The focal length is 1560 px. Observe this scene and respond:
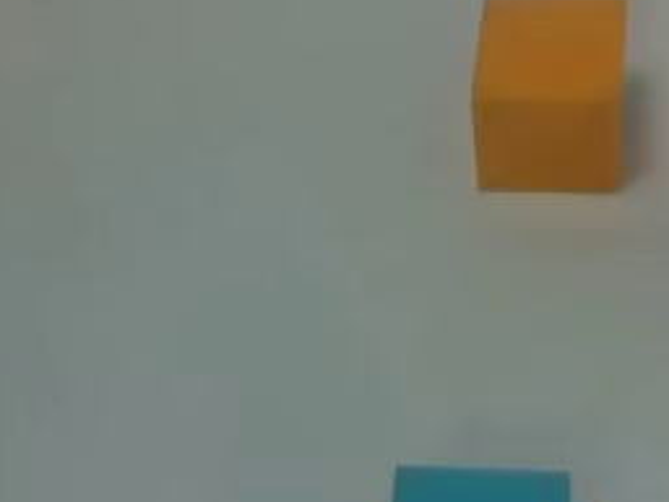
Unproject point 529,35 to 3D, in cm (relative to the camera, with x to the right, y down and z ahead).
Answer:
(5.5, -6.1, 45.5)

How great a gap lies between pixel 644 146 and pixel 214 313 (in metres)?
0.138

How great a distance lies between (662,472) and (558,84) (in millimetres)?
111

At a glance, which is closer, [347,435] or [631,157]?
[347,435]

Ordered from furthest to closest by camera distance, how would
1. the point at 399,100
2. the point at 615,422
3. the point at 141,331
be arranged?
the point at 399,100 → the point at 141,331 → the point at 615,422

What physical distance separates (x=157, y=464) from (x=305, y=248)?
85 millimetres

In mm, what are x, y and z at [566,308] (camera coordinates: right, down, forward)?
(65, 16, 445)

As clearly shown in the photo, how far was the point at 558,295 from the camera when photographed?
1.473 feet

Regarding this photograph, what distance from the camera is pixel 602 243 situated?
459 mm

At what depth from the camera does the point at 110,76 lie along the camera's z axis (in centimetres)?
53.5

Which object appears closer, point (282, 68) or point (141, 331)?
point (141, 331)

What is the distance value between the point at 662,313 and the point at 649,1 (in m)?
0.127

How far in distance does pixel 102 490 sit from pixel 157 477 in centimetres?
1.6

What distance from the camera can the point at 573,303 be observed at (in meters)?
0.446

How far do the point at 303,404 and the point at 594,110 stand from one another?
0.114 metres

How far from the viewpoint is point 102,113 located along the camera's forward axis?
523 millimetres

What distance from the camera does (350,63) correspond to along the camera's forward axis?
522 millimetres

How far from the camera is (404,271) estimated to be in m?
0.462

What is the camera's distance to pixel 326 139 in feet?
1.645

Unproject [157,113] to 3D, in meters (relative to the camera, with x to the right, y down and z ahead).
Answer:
(-0.059, -0.046, 0.519)

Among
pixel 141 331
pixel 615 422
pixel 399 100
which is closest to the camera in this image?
pixel 615 422

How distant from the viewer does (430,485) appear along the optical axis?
37.0cm

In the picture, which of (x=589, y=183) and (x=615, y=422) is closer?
(x=615, y=422)
